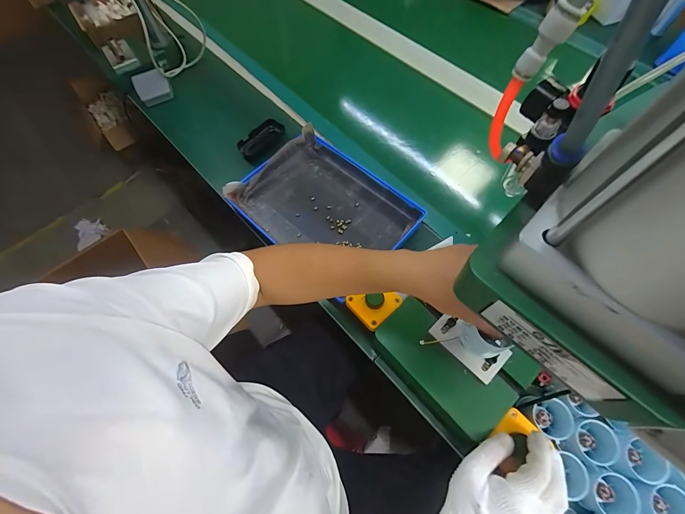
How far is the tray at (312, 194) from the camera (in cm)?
60.6
